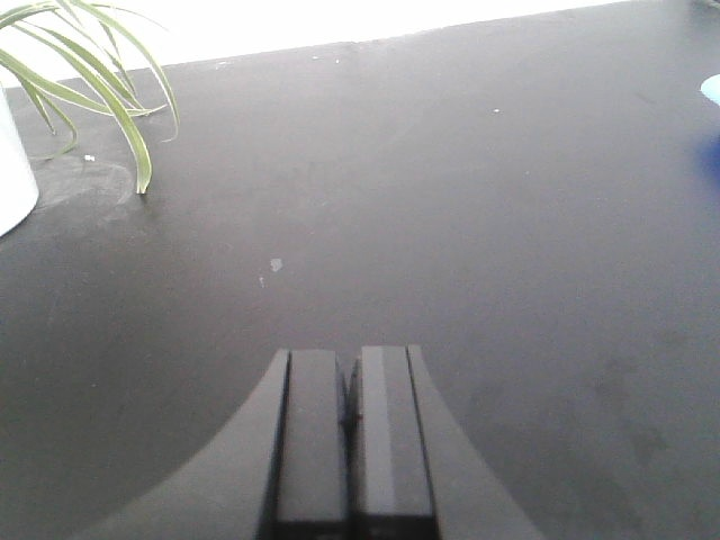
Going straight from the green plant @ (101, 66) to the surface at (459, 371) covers 42.4 centimeters.
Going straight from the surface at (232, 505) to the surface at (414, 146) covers 43.6 centimeters.
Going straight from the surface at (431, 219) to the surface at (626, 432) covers 19.0 centimeters.
